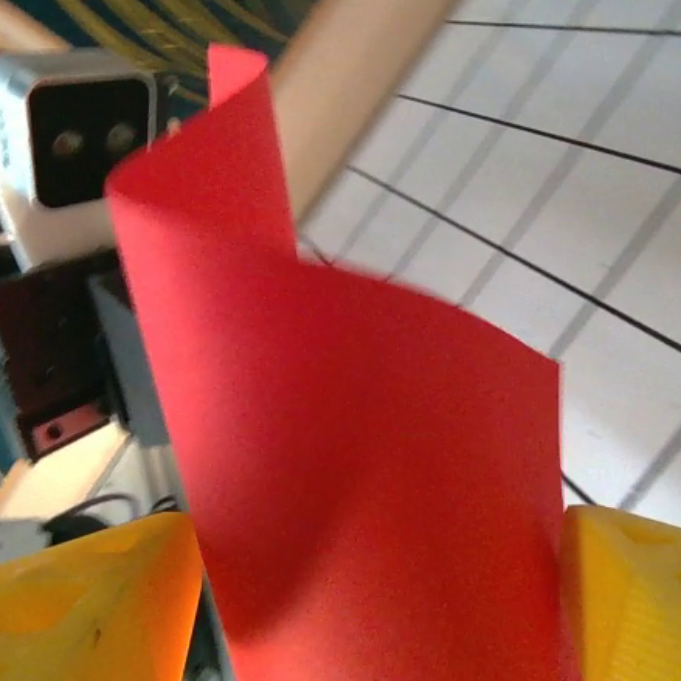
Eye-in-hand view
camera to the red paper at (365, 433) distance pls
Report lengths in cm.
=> 7.5
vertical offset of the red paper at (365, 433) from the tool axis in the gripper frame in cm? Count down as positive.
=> -2.6
